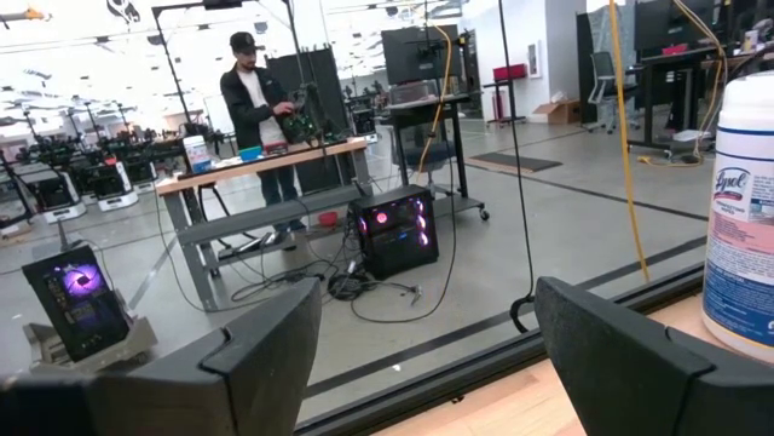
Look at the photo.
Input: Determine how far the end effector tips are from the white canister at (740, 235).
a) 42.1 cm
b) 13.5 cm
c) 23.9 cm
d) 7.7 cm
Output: b
